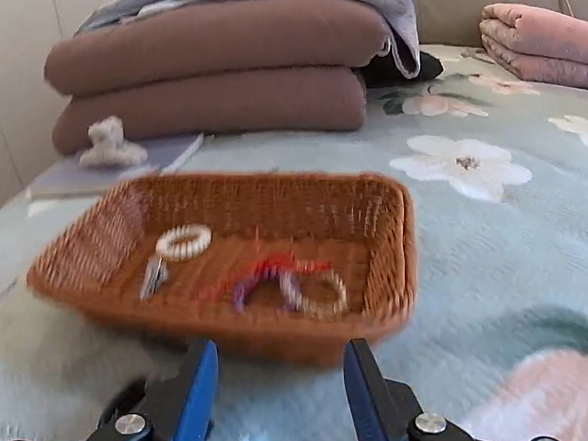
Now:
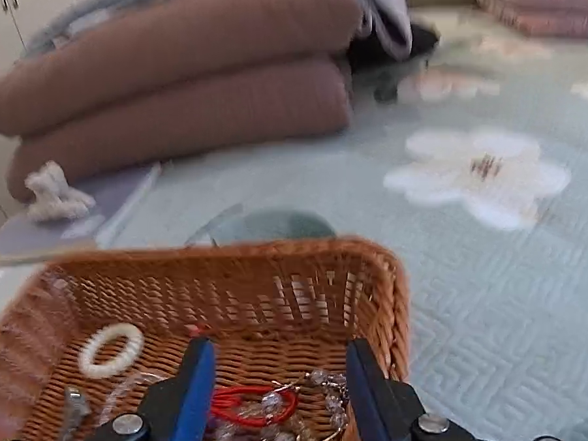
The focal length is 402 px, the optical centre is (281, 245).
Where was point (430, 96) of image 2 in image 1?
[429, 112]
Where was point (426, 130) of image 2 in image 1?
[424, 135]
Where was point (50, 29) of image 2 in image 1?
[115, 8]
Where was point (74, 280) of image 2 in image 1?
[152, 194]
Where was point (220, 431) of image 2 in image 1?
[286, 275]
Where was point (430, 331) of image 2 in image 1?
[421, 248]
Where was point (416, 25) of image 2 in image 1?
[424, 55]
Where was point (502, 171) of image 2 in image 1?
[479, 166]
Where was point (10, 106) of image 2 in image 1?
[73, 67]
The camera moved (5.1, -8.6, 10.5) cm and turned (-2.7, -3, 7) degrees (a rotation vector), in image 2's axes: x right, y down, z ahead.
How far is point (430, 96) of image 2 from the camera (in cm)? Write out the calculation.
Match in image 1: (429, 112)
Lens distortion: too large to triangulate
Estimated depth: about 56.0 cm
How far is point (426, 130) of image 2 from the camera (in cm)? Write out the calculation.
Match in image 1: (424, 135)
Lens distortion: too large to triangulate
Estimated depth: about 46.8 cm
